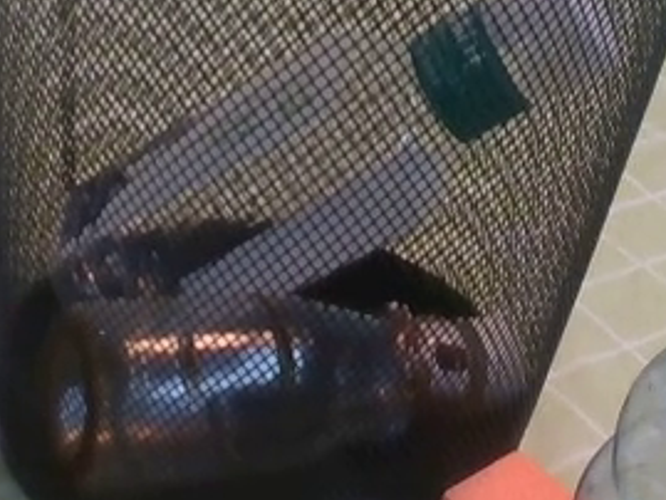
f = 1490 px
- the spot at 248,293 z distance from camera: 40 cm
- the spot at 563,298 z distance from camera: 45 cm
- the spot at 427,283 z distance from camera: 42 cm
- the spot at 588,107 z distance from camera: 40 cm
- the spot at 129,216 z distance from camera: 39 cm
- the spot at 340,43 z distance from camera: 35 cm
